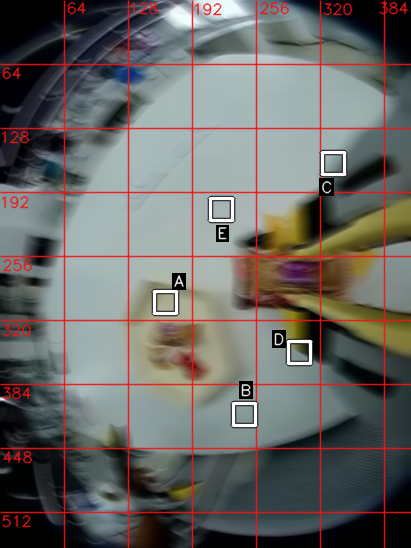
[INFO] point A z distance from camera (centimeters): 30.9
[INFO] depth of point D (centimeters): 19.4
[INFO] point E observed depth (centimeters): 27.9
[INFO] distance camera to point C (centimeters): 18.6
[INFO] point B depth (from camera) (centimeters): 21.5
